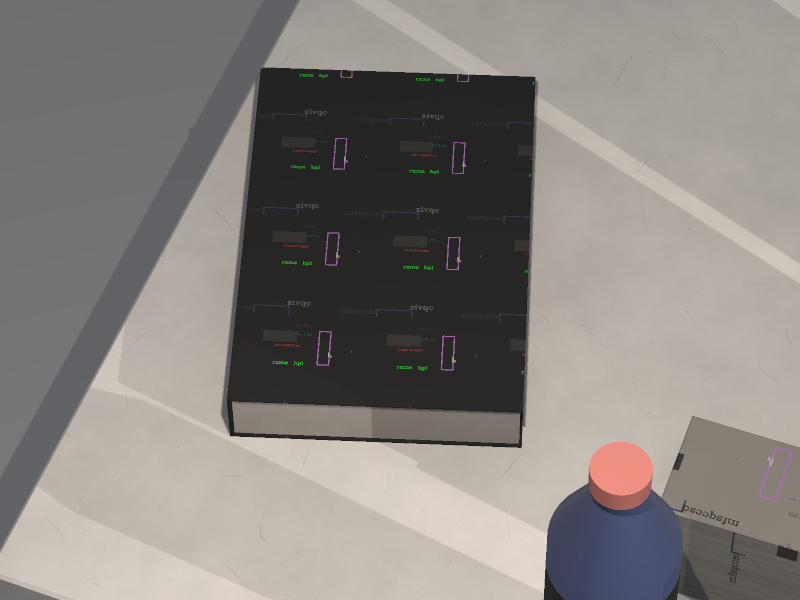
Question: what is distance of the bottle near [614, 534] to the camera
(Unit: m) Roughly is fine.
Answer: 1.5m, roughly.

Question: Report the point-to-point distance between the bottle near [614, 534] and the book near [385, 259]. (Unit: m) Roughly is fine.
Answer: approx 0.3m

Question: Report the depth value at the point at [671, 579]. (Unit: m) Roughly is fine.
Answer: The point at [671, 579] sits about 1.6m away.

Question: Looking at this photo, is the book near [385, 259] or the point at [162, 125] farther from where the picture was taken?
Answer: It's the point at [162, 125].

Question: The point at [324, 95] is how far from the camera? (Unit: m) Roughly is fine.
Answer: Somewhere near 1.9m.

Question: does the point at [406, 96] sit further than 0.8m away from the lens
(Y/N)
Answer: Y

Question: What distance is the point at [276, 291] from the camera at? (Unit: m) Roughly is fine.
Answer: The camera is 1.8m from the point at [276, 291].

